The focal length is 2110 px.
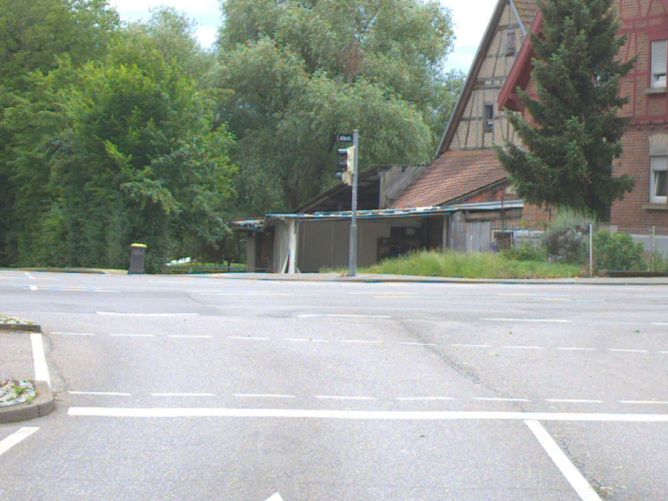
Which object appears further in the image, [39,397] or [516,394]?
[516,394]

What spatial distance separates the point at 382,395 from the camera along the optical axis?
57.4 feet

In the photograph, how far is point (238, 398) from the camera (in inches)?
653

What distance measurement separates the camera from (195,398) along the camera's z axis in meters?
16.6

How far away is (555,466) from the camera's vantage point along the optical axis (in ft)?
43.6

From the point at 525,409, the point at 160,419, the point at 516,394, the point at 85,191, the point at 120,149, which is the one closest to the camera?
the point at 160,419

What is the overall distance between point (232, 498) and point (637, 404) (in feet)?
24.4

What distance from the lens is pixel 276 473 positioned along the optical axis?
1216 cm

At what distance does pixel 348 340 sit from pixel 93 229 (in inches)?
2052

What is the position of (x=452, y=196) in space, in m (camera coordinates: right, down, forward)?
(4.26, -1.94, 75.93)

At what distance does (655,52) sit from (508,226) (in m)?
8.05

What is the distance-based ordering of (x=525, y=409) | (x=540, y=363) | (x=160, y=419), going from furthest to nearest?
1. (x=540, y=363)
2. (x=525, y=409)
3. (x=160, y=419)

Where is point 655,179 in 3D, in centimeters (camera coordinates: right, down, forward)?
(857, -188, 5614)

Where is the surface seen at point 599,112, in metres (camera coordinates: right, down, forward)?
(6.81, -3.53, 54.12)

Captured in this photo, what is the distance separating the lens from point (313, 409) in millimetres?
15974

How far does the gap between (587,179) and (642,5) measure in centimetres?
607

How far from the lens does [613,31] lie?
5408 cm

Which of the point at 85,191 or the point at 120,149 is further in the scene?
the point at 85,191

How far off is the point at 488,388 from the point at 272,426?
14.9 ft

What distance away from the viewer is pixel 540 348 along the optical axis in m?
25.4

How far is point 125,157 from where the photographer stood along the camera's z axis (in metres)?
68.6

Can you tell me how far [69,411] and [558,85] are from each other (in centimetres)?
3963

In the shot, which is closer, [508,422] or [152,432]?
[152,432]
